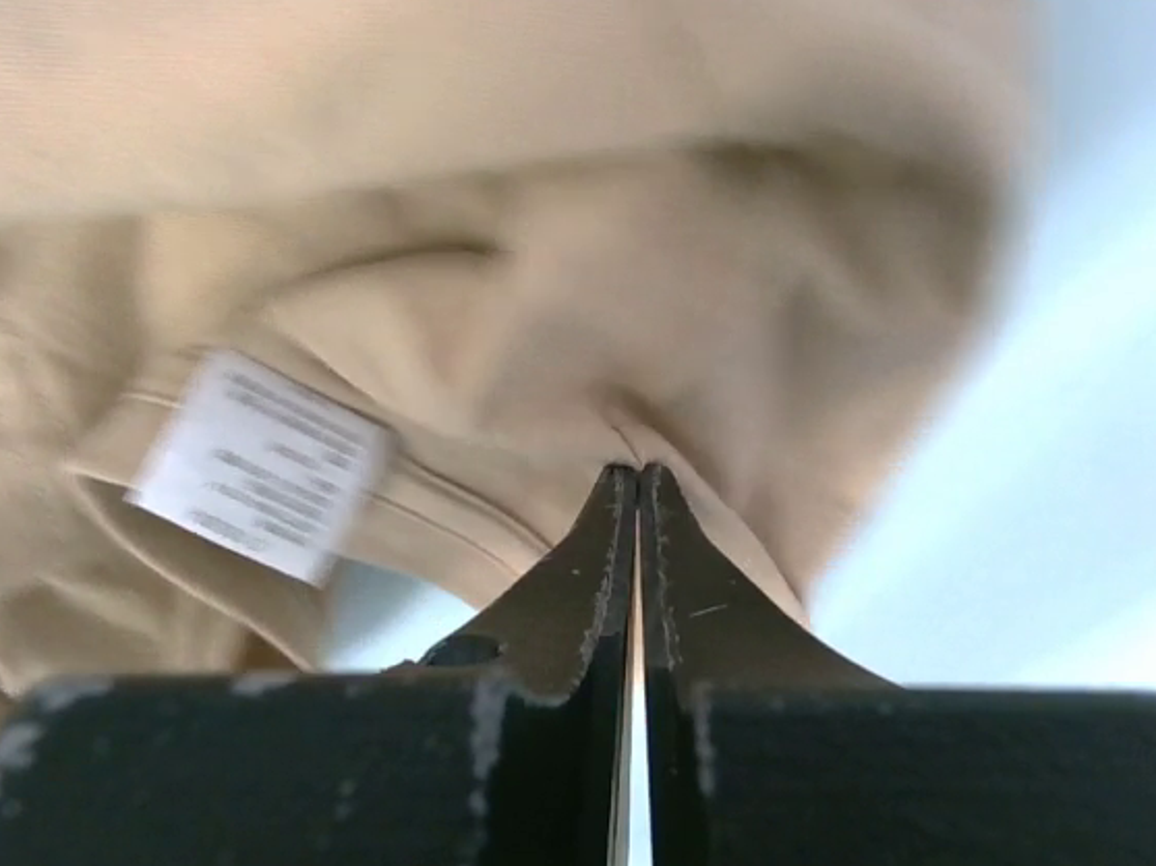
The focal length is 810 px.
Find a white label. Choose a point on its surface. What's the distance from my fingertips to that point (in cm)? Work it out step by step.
Where the fingertips would meet: pixel (630, 579), depth ≈ 14.9 cm
White label: pixel (262, 477), depth ≈ 13.1 cm
Forward = object depth - fingertip depth = 13.1 - 14.9 = -1.8 cm
Right of the fingertips ≈ -6.0 cm
Down from the fingertips ≈ -1.8 cm
Distance = sqrt(forward^2 + right^2 + down^2) = sqrt((-1.8)^2 + (-6.0)^2 + (-1.8)^2) = 6.5 cm
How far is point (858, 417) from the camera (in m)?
0.158
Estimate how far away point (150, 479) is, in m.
0.127
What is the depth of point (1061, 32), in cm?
14.1
